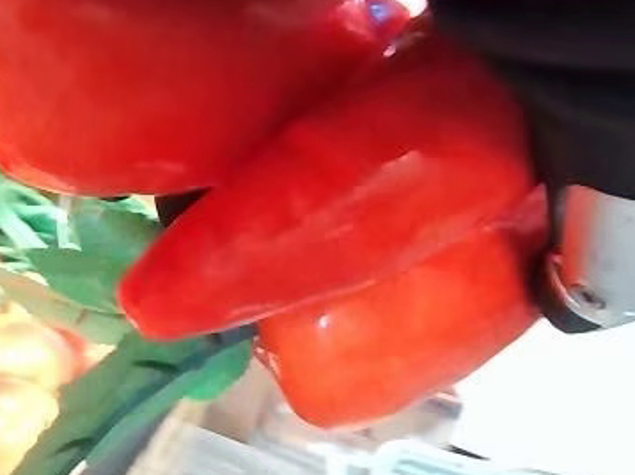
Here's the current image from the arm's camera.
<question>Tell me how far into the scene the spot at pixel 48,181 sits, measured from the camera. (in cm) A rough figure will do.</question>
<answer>8 cm.</answer>
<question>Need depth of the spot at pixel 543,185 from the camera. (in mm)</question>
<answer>81 mm.</answer>
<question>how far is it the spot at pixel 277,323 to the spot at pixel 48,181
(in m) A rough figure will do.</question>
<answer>Somewhere around 0.04 m.</answer>
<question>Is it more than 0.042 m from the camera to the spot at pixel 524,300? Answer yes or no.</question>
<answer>Yes.</answer>
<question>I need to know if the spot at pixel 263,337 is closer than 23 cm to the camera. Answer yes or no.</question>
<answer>Yes.</answer>
